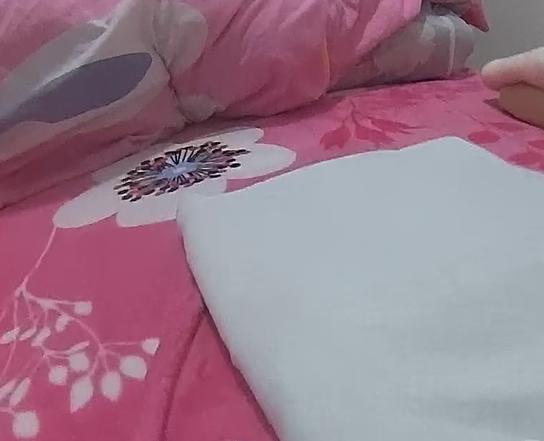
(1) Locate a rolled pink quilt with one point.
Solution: (163, 19)
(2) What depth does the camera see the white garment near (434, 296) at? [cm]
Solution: ~20.9 centimeters
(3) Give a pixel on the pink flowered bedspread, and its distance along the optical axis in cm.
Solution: (20, 282), 36.4 centimeters
